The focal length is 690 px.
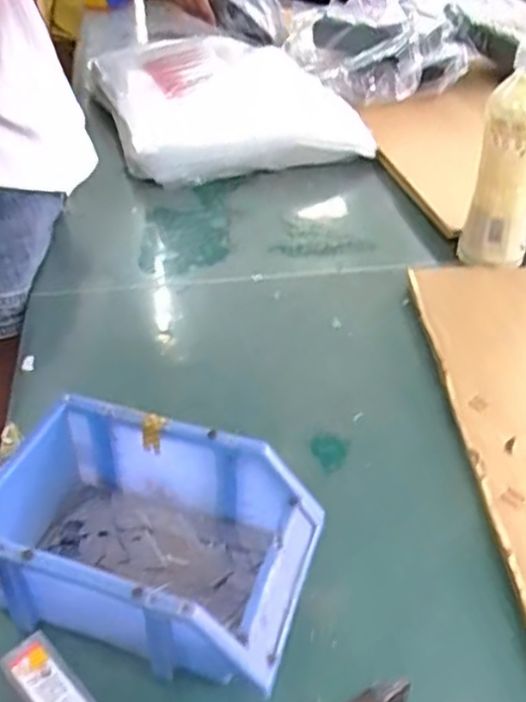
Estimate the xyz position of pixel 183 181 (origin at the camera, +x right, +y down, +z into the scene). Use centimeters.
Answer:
(-9.8, -21.0, 85.0)

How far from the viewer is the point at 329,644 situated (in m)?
0.40

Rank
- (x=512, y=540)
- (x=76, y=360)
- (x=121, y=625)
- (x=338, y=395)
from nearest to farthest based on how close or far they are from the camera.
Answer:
(x=121, y=625) < (x=512, y=540) < (x=338, y=395) < (x=76, y=360)

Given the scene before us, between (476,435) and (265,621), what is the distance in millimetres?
226

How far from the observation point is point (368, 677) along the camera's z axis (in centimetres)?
39.0

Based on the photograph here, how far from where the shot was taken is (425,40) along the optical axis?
101.1 centimetres

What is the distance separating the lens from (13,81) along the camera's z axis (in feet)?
1.90

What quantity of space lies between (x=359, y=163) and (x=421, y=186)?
1.005 feet

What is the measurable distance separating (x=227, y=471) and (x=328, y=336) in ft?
0.72

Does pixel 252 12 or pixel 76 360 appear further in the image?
pixel 252 12

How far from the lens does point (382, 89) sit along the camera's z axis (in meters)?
1.03

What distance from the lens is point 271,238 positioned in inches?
29.44

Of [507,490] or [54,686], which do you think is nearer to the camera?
[54,686]

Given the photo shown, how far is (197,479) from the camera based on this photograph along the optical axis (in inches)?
17.82

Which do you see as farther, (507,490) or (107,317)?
(107,317)

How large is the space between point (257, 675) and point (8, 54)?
511mm

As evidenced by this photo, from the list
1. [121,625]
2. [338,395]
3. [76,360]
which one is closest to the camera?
[121,625]

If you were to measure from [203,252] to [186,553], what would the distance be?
1.223 ft

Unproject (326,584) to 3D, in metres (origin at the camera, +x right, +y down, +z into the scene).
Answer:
(0.039, 0.145, 0.437)

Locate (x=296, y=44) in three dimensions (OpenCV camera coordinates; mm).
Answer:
(54, -498, 1106)

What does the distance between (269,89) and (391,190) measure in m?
0.29

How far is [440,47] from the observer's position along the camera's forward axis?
102.8 cm

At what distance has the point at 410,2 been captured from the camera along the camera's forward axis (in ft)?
4.04
